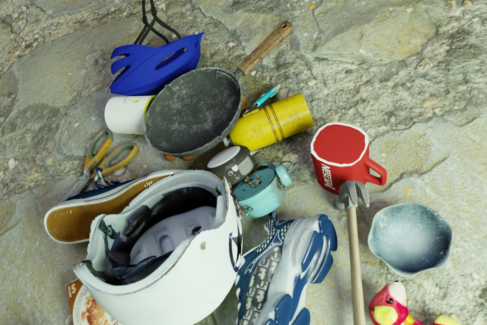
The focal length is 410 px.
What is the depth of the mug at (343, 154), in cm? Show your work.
Edge pixels: (314, 171), (386, 171)
Physical span parallel to the image plane ~ 11.6 cm
Apparent span = 386 - 314 = 72 px
Distance = focal length * physical span / apparent span = 410 * 11.6 / 72 = 66.1 cm
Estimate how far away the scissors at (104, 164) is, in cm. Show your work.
Edge pixels: (104, 128), (66, 199)
Physical span parallel to the image plane ~ 17.4 cm
Apparent span = sqrt((104 - 66)**2 + (199 - 128)**2) = 81 px
Distance = focal length * physical span / apparent span = 410 * 17.4 / 81 = 88.1 cm
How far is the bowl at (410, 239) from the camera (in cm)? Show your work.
Edge pixels: (368, 239), (451, 239)
Physical span parallel to the image plane ~ 12.0 cm
Apparent span = 451 - 368 = 83 px
Distance = focal length * physical span / apparent span = 410 * 12.0 / 83 = 59.3 cm
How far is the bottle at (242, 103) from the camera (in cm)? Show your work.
Edge pixels: (197, 68), (241, 114)
Physical span parallel to the image plane ~ 13.3 cm
Apparent span = sqrt((241 - 197)**2 + (114 - 68)**2) = 64 px
Distance = focal length * physical span / apparent span = 410 * 13.3 / 64 = 85.2 cm
